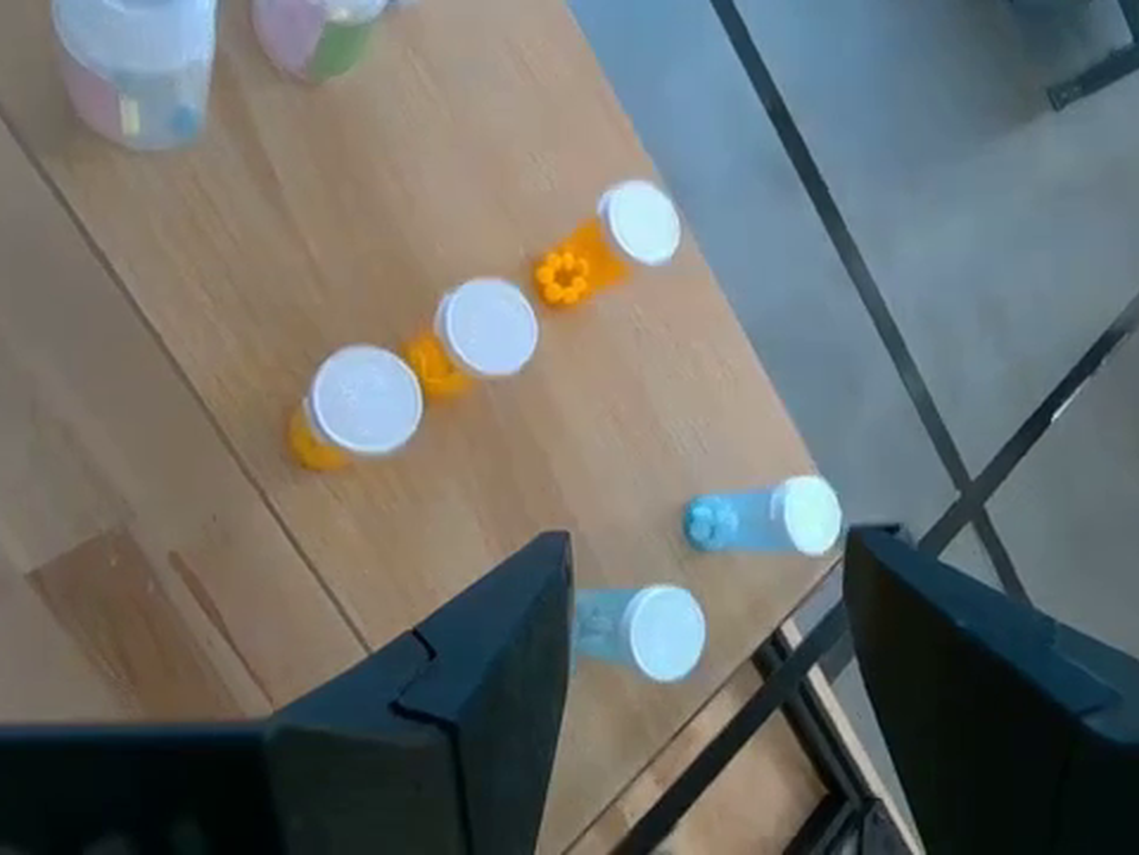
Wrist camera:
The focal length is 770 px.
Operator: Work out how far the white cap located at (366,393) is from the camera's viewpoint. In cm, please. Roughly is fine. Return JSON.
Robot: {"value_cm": 19}
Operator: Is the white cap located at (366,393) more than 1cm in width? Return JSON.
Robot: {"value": true}
